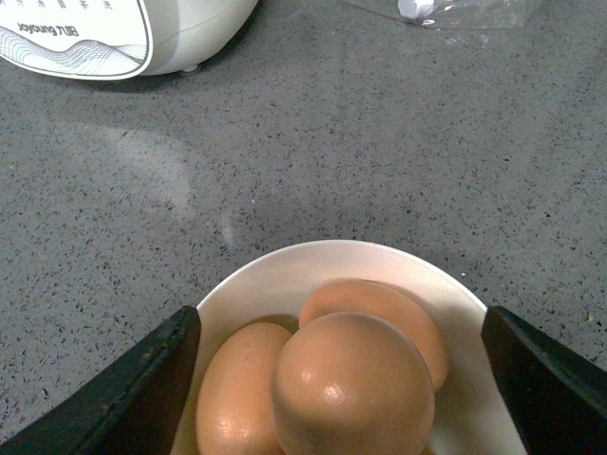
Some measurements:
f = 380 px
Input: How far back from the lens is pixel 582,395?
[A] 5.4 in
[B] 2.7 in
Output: B
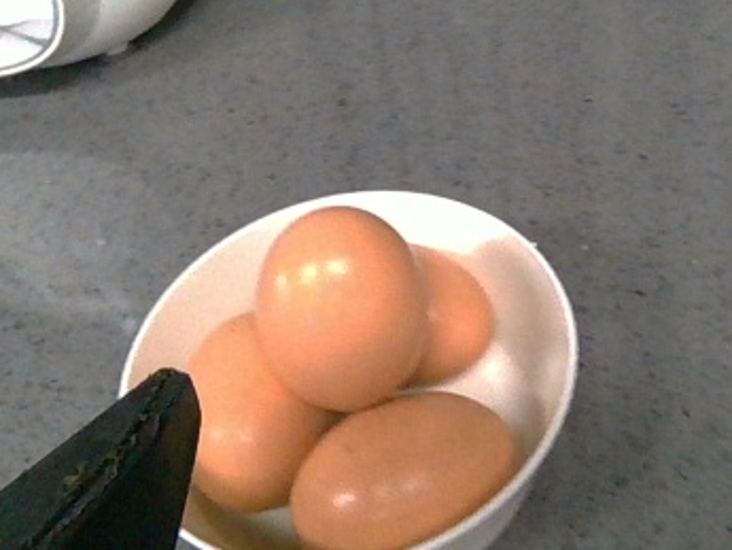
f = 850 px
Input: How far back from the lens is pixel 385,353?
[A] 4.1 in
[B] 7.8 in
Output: B
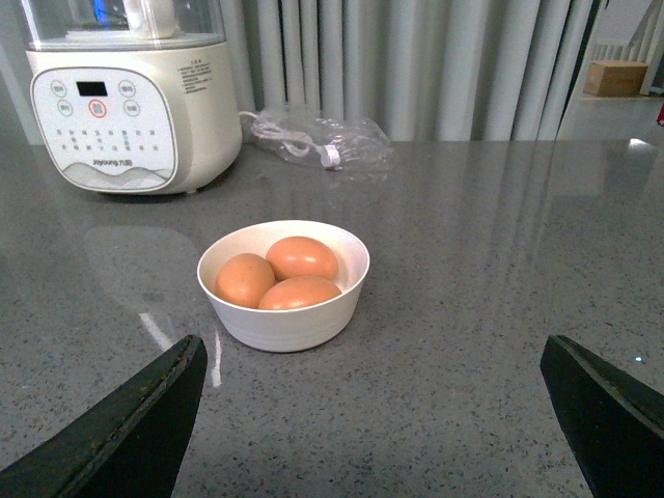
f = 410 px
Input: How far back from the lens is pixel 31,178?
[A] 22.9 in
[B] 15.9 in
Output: A
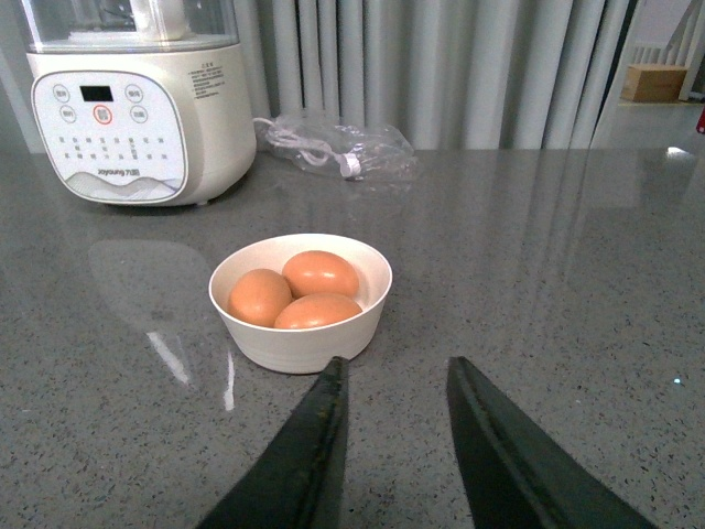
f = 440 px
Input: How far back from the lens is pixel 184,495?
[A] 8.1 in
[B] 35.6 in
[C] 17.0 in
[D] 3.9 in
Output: A
